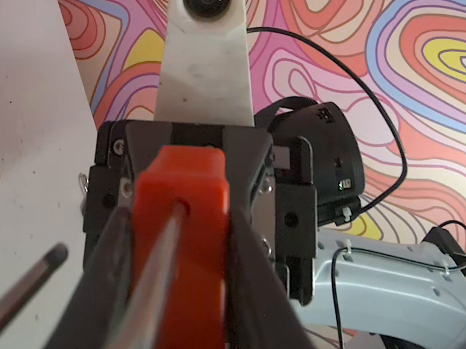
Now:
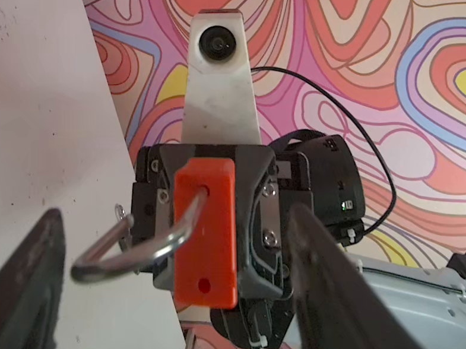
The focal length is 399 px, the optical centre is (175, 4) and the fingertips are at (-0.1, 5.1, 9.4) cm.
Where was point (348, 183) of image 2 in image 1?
[347, 160]
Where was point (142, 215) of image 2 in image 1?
[100, 207]
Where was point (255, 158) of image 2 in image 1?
[249, 146]
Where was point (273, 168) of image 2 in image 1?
[270, 158]
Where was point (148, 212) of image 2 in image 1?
[107, 204]
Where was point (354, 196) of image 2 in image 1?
[353, 174]
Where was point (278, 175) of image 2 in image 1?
[274, 165]
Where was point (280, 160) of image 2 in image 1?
[278, 146]
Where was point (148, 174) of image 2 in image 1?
[109, 158]
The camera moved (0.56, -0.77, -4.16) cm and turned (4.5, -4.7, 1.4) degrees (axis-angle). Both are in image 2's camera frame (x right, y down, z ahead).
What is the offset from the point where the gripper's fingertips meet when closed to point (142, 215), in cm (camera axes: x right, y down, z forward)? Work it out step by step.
Match in image 1: (100, 207)
Lens distortion: small, but non-square pixels can throw off triangulation
Depth ≈ 23.7 cm
Right of the camera ≈ -1.9 cm
Down from the camera ≈ 11.7 cm
Offset = (right, down, depth) - fingertips = (-1.9, 11.7, 23.7) - (-0.1, 5.1, 9.4) = (-1.8, 6.6, 14.3) cm
Between the fingers? no
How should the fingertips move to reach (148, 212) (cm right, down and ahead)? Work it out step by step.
Match in image 1: (107, 204)
Lens distortion: small, but non-square pixels can throw off triangulation
Depth ≈ 23.6 cm
Right of the camera ≈ -1.6 cm
Down from the camera ≈ 11.5 cm
Offset = (right, down, depth) - fingertips = (-1.6, 11.5, 23.6) - (-0.1, 5.1, 9.4) = (-1.5, 6.4, 14.2) cm
Between the fingers? no
